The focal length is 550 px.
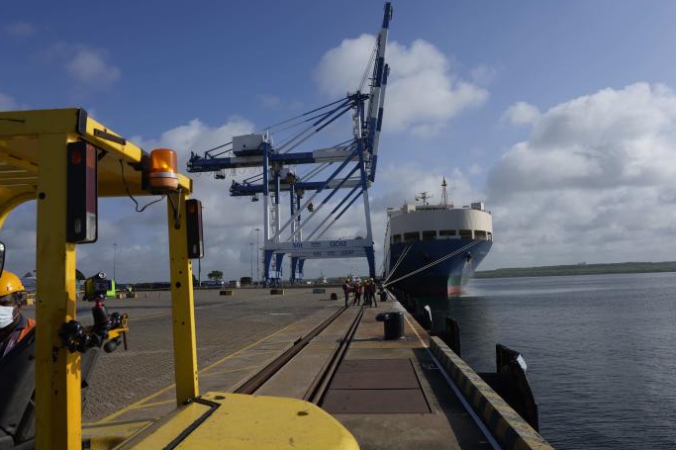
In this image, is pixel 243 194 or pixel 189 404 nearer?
pixel 189 404

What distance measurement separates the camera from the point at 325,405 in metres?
6.61

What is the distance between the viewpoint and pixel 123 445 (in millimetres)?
2267

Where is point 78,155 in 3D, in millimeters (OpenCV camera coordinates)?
(-978, -261, 1977)

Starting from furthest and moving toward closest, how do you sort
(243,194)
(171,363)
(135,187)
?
1. (243,194)
2. (171,363)
3. (135,187)

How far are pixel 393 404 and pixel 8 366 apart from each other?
5023mm

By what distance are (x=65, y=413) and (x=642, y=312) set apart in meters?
34.6

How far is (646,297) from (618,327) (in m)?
25.6

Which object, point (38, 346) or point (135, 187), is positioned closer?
point (38, 346)

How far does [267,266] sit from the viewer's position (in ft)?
182

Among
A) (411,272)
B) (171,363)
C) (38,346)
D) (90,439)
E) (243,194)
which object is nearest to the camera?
(38,346)

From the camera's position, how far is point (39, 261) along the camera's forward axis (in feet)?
6.27

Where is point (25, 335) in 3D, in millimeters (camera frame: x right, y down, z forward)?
(-1475, 525, 2465)

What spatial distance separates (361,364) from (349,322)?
822cm

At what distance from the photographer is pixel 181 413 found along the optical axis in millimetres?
2653

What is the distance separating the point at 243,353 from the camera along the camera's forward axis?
11671 millimetres

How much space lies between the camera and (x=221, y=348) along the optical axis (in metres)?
13.1

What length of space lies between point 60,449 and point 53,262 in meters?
0.66

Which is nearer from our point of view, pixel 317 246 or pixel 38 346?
pixel 38 346

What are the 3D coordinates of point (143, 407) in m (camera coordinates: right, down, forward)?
(-2.51, 2.36, 6.89)

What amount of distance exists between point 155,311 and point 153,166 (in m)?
28.0

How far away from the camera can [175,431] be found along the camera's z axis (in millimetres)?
2393

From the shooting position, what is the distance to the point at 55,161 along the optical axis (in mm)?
1987
